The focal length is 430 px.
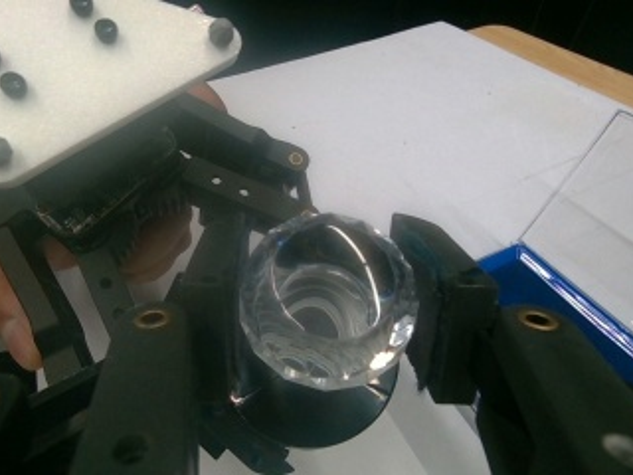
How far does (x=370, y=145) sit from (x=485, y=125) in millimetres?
104

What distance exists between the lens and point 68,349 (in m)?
0.114

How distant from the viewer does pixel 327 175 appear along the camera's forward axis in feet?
1.093

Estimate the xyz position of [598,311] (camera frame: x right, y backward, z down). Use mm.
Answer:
(142, -227, 37)

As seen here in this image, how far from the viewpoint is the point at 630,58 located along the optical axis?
1337 millimetres

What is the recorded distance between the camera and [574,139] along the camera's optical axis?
364 millimetres

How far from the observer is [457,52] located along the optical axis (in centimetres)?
48.4

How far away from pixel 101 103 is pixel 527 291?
0.226 meters

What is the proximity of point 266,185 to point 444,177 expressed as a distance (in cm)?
20.7

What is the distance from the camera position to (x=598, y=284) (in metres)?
0.260

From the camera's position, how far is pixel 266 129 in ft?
1.243

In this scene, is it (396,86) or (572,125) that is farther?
(396,86)

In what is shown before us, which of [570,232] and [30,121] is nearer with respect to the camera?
[30,121]

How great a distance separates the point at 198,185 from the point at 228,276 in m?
0.071

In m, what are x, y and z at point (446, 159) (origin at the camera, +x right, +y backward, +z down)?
(0.101, -0.346, -0.061)

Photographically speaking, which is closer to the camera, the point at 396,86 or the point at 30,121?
the point at 30,121

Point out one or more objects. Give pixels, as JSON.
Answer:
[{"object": "clear crystal", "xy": [327, 297]}]

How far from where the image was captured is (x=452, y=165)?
0.340m
